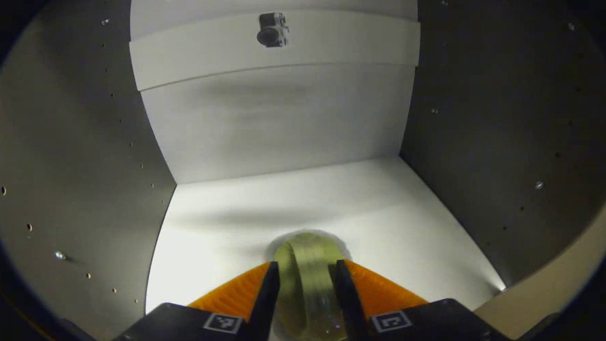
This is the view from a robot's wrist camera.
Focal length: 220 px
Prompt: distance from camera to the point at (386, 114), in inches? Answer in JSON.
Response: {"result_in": 10.7}

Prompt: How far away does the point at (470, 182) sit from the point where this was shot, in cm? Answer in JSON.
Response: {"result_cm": 19.5}

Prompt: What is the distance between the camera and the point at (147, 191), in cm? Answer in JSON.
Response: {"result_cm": 19.9}

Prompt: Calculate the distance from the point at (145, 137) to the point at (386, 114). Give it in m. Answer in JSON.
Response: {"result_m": 0.309}

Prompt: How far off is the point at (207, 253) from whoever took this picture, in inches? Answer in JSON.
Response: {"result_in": 8.0}

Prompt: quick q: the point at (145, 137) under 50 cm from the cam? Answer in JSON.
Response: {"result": true}

